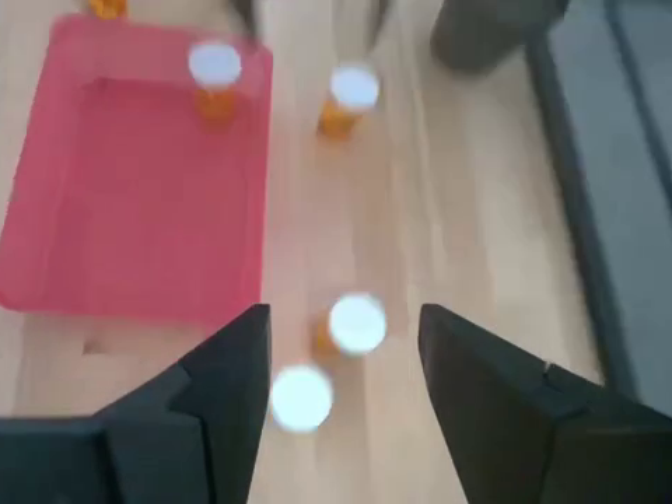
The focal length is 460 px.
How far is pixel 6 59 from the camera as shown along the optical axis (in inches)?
15.73

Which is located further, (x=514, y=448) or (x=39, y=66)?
(x=39, y=66)

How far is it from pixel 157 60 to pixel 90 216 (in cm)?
15.0

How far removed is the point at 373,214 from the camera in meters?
0.45

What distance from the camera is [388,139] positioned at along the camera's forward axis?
484 mm

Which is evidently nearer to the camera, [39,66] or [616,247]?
[39,66]

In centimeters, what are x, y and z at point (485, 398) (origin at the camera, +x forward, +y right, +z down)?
(7.9, 2.5, 2.5)

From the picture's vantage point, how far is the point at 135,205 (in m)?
0.40

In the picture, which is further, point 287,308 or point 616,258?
point 616,258

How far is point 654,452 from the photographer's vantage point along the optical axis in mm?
48

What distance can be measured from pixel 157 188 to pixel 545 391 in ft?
1.30

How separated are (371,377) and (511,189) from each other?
257 mm

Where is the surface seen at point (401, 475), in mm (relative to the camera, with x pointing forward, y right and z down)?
(391, 55, 190)

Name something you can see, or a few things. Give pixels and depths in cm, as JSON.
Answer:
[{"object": "white cap", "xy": [214, 67], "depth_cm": 37.6}]

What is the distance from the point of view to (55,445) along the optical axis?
3.3cm

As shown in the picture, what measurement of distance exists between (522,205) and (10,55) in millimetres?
537

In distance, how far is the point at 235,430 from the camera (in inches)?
2.63

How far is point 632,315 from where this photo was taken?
1.677 feet
